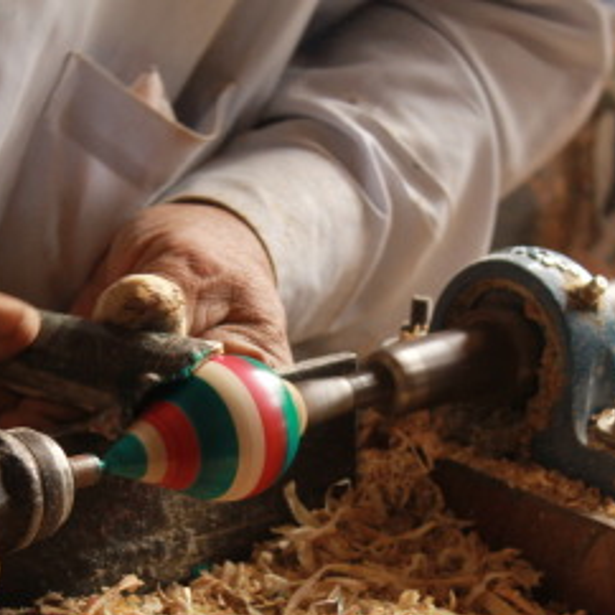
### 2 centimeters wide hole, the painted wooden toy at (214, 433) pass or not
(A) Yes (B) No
B

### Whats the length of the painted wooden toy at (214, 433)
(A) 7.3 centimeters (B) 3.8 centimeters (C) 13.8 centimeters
A

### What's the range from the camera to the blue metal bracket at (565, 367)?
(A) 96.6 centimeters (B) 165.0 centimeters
A

